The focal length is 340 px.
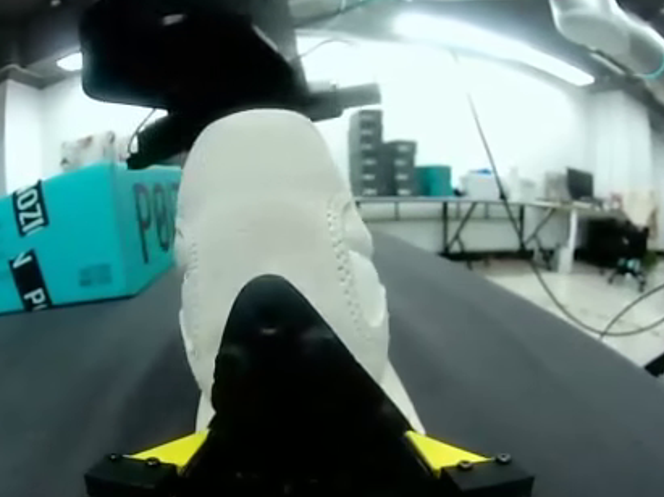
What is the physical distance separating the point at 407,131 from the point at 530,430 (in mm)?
3285

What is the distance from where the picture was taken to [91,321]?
27.1 centimetres

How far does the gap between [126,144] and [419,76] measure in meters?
2.903

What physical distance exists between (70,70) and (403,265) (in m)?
3.858

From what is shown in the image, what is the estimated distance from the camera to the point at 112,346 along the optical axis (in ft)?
0.717

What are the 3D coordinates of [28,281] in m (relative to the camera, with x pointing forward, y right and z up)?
(0.306, -0.385, -0.022)

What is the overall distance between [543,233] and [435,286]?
395.3 cm

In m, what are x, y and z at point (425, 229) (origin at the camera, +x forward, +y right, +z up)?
(3.479, 0.975, 0.212)

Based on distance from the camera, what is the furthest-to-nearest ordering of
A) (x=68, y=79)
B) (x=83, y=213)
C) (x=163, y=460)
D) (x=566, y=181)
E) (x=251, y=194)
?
(x=566, y=181) → (x=68, y=79) → (x=83, y=213) → (x=251, y=194) → (x=163, y=460)

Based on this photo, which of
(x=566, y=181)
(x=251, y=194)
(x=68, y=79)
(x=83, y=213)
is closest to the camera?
(x=251, y=194)

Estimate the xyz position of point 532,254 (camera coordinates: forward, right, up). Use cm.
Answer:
(362.2, 241.2, 2.5)

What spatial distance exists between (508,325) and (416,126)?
10.524 ft

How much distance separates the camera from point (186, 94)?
12.3cm

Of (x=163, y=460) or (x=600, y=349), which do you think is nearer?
(x=163, y=460)

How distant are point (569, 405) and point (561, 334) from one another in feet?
0.313

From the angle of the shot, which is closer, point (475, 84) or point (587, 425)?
point (587, 425)

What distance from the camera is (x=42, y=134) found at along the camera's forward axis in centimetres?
255.5

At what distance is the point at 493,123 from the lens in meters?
3.231

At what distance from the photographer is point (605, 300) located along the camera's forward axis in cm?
230.8

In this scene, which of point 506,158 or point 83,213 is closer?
point 83,213

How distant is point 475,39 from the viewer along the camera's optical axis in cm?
285.4

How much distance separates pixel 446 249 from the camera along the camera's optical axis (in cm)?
350.0

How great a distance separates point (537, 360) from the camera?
175mm
